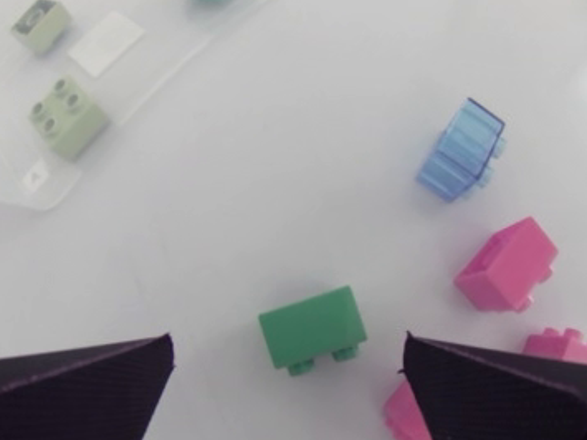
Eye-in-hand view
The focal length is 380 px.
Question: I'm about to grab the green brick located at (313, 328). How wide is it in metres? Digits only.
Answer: 0.019

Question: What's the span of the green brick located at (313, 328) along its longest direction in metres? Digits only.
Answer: 0.032

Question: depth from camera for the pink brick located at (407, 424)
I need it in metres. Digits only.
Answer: 0.111

